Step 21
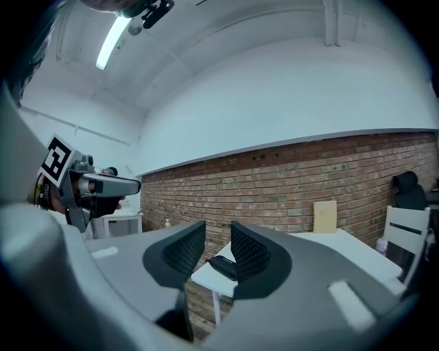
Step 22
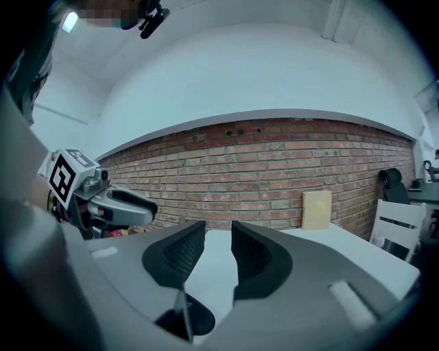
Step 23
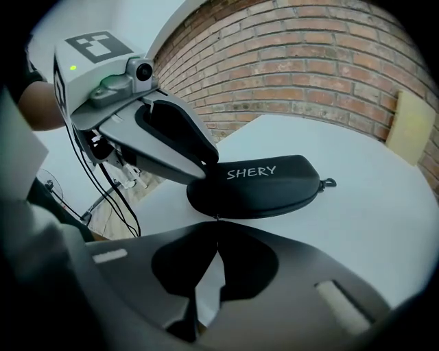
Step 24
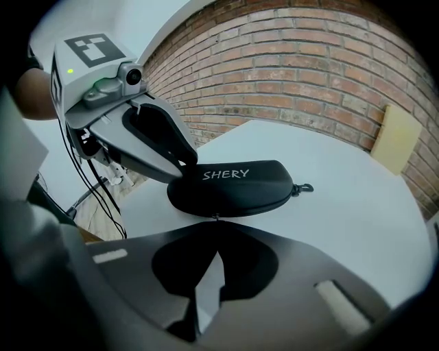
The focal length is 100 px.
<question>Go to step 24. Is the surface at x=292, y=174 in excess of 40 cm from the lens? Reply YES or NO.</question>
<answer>NO</answer>
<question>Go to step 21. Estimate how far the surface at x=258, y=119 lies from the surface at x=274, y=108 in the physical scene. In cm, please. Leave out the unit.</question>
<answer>15.9</answer>
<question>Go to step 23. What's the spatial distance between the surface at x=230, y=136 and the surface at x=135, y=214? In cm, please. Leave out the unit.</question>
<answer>31.8</answer>
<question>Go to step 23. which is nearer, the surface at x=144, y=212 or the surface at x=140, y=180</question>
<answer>surface at x=144, y=212</answer>
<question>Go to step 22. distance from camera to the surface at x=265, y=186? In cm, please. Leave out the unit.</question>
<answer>57.0</answer>
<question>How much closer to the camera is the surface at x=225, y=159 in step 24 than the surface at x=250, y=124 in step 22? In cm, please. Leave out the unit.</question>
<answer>38.2</answer>
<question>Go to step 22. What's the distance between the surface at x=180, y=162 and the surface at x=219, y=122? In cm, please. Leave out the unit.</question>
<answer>38.4</answer>
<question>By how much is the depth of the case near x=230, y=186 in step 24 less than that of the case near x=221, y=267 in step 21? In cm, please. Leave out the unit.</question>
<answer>21.5</answer>
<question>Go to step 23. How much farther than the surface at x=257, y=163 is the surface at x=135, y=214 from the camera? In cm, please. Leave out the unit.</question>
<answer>4.9</answer>
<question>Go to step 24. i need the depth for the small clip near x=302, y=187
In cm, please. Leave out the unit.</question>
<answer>13.9</answer>
